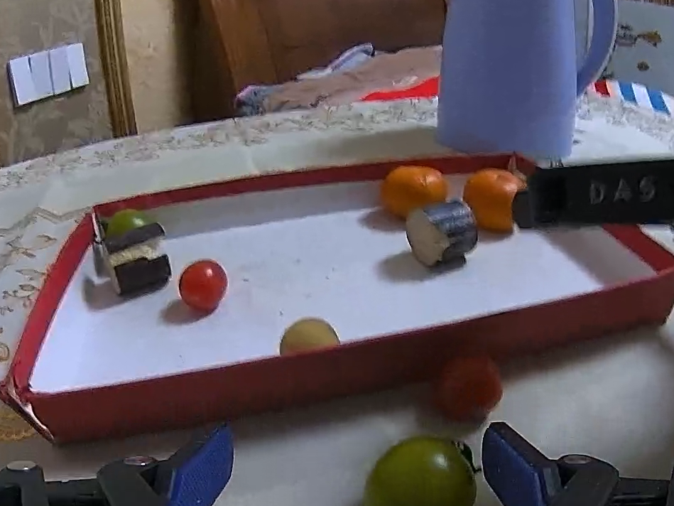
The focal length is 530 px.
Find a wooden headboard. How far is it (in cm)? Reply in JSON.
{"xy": [266, 15], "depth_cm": 127.5}
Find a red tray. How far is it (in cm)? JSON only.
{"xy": [302, 244], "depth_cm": 33.7}
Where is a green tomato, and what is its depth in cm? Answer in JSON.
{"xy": [420, 490], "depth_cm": 14.9}
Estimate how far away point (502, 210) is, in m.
0.333
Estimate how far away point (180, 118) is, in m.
1.229
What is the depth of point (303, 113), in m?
0.680
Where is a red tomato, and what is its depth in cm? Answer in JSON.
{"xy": [204, 282], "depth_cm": 26.8}
